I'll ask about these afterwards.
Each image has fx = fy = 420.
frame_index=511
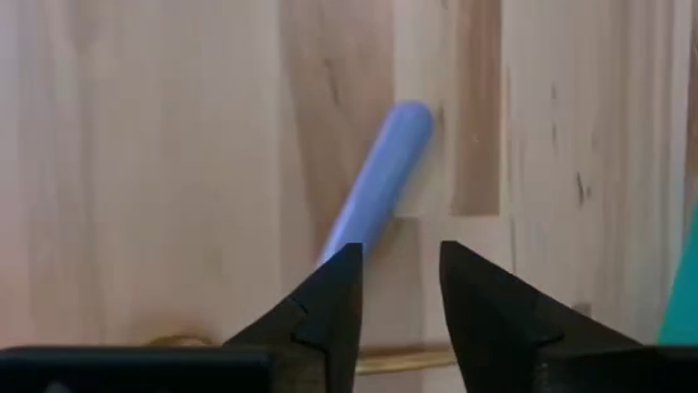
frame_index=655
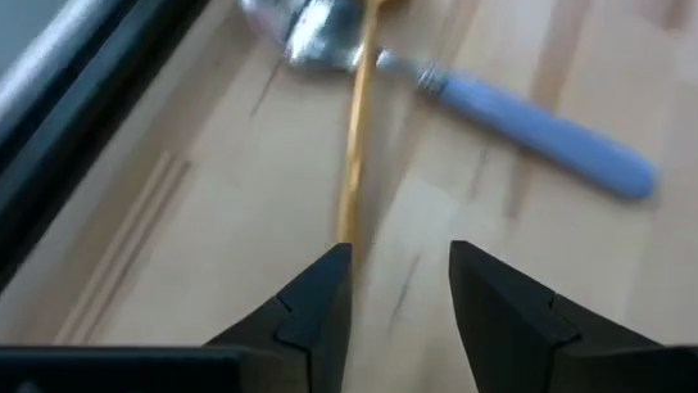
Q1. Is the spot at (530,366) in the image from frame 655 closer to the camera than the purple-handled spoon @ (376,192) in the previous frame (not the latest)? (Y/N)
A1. Y

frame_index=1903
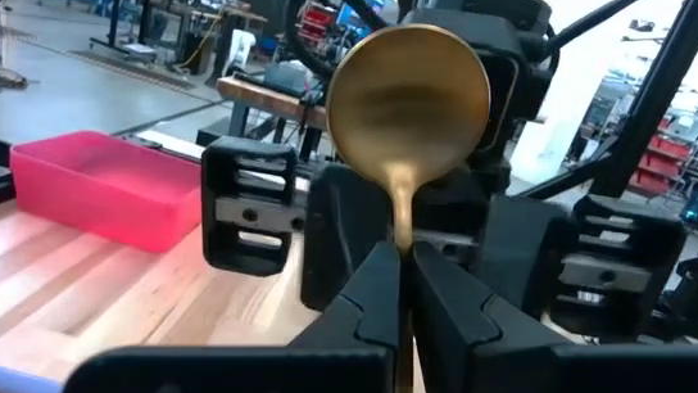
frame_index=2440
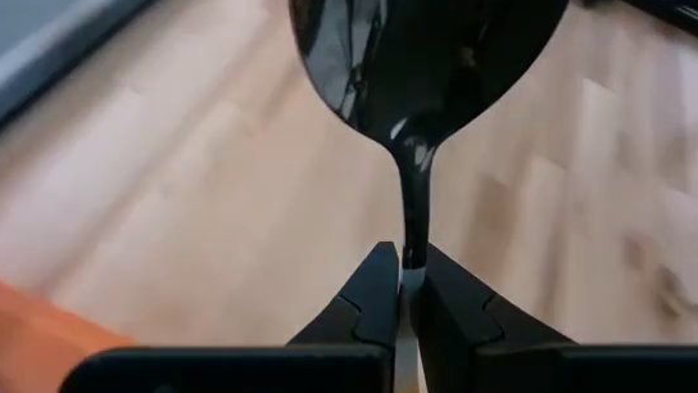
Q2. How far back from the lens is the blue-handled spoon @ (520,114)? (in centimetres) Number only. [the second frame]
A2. 14.5

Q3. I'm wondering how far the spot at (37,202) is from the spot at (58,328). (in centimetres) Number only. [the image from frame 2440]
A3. 8.4

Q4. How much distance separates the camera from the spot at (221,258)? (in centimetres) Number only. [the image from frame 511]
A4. 15.5

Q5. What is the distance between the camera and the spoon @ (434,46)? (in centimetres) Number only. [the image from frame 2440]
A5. 7.7

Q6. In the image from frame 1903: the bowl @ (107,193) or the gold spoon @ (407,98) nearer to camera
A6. gold spoon

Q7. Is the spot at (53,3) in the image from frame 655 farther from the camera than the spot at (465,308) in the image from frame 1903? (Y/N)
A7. Y

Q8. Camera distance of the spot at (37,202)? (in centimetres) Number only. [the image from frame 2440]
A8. 27.1

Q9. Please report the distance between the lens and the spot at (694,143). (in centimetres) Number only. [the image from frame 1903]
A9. 460.9

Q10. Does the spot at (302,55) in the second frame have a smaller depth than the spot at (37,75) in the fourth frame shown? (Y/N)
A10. Y

